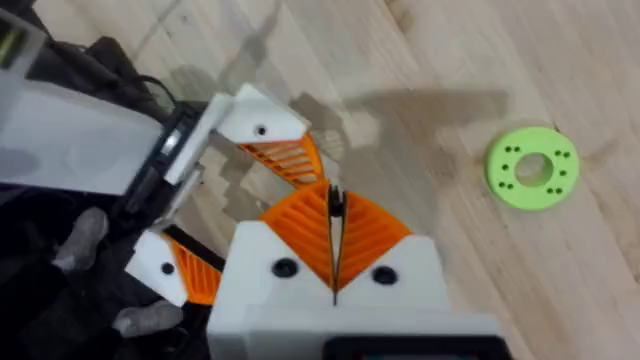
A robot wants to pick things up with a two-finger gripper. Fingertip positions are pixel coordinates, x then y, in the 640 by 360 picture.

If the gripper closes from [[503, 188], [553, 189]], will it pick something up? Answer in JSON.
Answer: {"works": false, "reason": "too_narrow"}

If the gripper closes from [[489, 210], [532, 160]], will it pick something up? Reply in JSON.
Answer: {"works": true}

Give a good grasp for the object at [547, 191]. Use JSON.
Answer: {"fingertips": [[502, 209], [529, 162]]}

